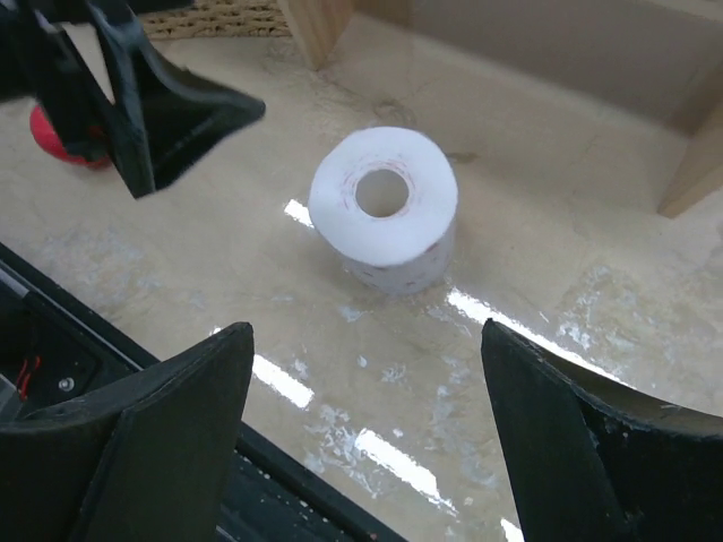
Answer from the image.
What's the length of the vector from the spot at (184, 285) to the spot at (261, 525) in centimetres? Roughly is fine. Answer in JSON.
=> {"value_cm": 24}
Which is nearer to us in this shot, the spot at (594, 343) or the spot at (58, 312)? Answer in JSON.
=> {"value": "spot at (594, 343)"}
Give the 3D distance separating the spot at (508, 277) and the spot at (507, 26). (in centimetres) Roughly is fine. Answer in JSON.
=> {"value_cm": 27}
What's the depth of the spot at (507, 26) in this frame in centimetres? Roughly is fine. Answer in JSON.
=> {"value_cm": 46}
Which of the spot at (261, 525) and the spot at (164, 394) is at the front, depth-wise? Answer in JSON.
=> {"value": "spot at (164, 394)"}
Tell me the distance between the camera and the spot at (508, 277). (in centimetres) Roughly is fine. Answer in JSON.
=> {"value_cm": 41}
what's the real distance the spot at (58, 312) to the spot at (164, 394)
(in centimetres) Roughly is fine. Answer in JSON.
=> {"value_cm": 49}
